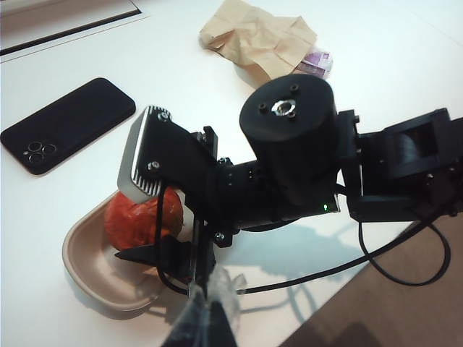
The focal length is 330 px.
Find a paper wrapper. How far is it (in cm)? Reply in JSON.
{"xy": [241, 32], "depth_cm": 56.9}
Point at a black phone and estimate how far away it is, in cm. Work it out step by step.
Location: (60, 129)
Edges: (15, 157), (120, 90)
Size in the image = √((120 − 15)² + (157 − 90)²) = 125 px
Physical size ≈ 16.3 cm
Depth = focal length × physical size ÷ size in the image = 330 × 16.3 ÷ 125 = 43.0 cm
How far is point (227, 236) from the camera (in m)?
0.280
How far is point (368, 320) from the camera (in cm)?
108.4
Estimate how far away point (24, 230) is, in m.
0.372
